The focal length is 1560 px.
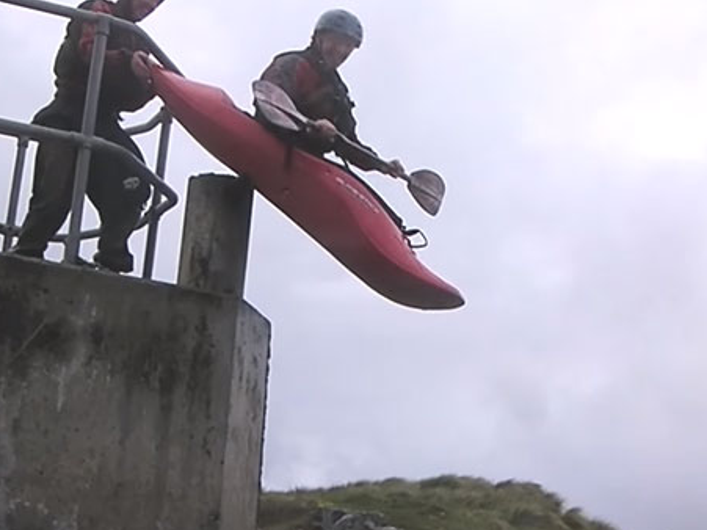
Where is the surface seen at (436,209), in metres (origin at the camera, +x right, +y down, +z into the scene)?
(0.50, -0.33, 9.37)

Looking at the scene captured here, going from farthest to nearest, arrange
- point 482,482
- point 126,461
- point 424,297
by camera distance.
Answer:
1. point 482,482
2. point 424,297
3. point 126,461

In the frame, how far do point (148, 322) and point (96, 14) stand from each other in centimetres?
168

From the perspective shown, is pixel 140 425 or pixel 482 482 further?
pixel 482 482

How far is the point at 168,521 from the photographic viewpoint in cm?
765

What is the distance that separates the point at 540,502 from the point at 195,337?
23557 millimetres

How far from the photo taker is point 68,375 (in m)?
7.59

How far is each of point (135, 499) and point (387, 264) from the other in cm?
209

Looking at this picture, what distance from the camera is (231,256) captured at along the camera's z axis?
330 inches

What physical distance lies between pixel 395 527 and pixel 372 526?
335 cm

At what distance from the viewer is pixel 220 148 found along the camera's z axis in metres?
8.66

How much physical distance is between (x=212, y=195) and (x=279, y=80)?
86cm

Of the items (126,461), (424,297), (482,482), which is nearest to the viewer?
(126,461)

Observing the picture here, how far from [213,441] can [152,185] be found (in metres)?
1.58

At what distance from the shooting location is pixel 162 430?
304 inches

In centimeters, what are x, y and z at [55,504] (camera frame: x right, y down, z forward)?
(-140, 113, 741)

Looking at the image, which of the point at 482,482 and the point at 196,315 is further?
the point at 482,482

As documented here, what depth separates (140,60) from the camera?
8.77 meters

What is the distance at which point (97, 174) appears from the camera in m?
8.67

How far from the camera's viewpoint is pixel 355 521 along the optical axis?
837 inches

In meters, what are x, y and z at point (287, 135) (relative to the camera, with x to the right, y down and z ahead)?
(-0.36, -0.72, 8.67)

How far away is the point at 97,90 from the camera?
8.09 metres

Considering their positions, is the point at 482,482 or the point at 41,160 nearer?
the point at 41,160
